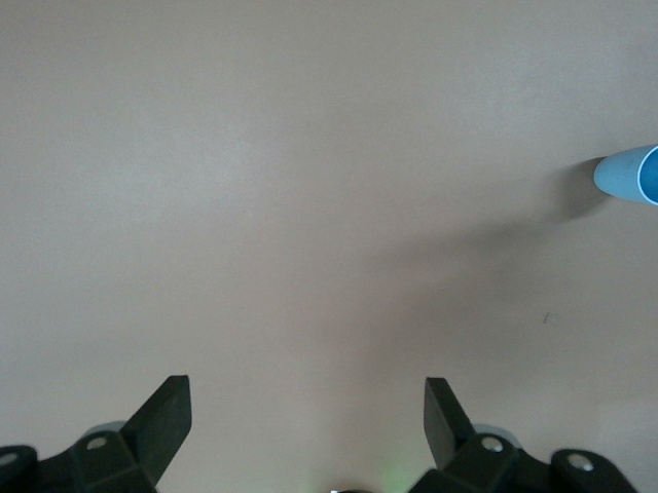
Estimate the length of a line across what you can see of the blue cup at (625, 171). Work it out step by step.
Real span ≈ 6.4 cm
Opposite edges: (625, 151), (625, 199)
Apparent span = 199 − 151 = 48 px
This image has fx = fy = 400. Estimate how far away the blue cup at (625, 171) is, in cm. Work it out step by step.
Depth = focal length × real span / apparent span = 400 × 6.4 / 48 = 53.3 cm
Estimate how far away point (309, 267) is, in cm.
61.5
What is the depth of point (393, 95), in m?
0.57
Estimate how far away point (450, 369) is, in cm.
64.9
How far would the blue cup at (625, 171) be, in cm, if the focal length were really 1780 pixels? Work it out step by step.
Depth = focal length × real span / apparent span = 1780 × 6.4 / 48 = 237.3 cm
